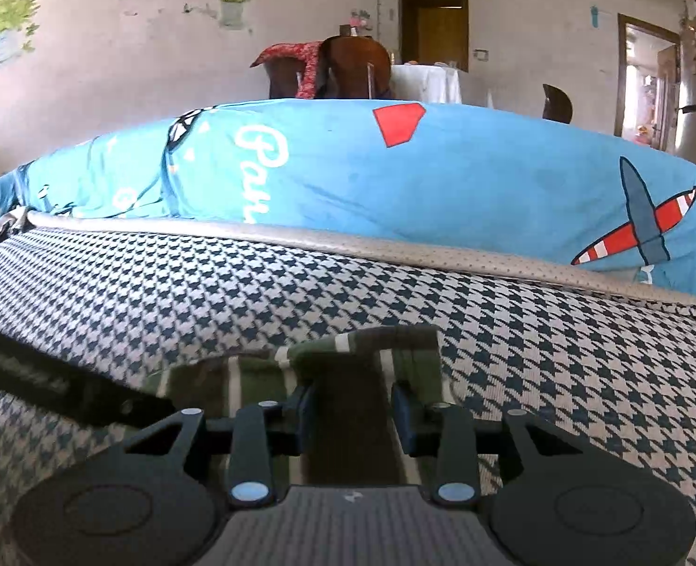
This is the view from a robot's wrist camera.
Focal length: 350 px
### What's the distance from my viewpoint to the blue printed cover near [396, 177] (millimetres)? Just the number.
378

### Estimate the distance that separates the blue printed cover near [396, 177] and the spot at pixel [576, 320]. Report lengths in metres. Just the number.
0.239

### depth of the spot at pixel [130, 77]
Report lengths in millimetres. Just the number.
1164

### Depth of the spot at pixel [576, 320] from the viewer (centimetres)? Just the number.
26.0

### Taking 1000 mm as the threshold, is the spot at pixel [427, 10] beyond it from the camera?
yes

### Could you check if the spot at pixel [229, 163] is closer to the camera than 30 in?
yes

